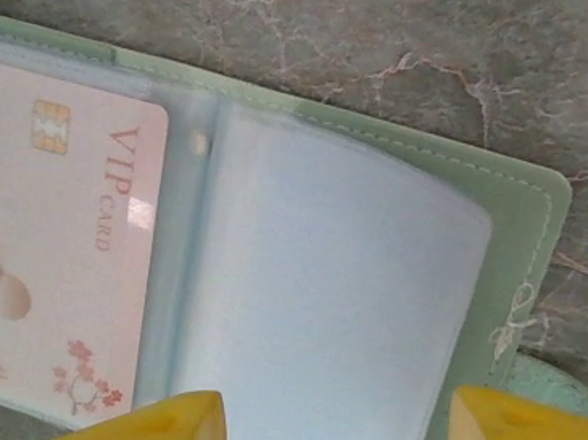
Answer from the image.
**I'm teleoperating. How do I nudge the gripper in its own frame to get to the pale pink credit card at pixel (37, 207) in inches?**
2.8 left / 0.0 up / 2.5 forward

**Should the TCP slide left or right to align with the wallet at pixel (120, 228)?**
left

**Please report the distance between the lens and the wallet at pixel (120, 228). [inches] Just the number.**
5.8

